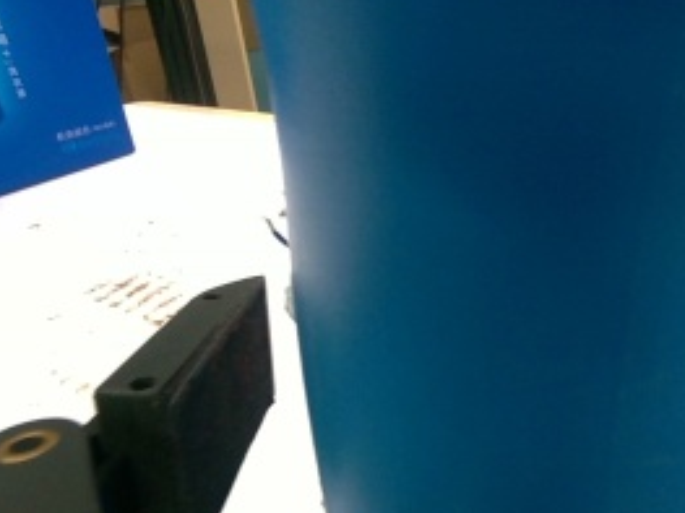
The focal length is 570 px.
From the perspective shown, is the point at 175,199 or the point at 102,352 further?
the point at 175,199

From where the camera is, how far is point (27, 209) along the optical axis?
409mm

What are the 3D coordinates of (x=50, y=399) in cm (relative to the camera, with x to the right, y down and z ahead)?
(-10.3, 5.1, 21.5)

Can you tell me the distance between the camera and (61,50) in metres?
0.449

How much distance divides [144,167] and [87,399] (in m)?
0.292

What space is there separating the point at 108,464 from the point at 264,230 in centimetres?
26.7

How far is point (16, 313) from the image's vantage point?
0.911ft

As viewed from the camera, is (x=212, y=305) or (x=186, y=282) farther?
(x=186, y=282)

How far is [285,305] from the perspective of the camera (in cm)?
25.4

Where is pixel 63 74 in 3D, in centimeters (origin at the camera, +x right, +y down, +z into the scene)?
(-20.3, -13.4, 45.4)

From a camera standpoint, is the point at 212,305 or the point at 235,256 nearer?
the point at 212,305

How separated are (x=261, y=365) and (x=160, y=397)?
29 mm

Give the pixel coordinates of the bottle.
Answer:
(548, 227)

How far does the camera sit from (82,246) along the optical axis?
34.3 cm

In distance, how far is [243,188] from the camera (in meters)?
0.400

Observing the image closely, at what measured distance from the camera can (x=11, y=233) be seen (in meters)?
0.372

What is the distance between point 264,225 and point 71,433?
10.83 inches

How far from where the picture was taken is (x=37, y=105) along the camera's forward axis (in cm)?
44.5
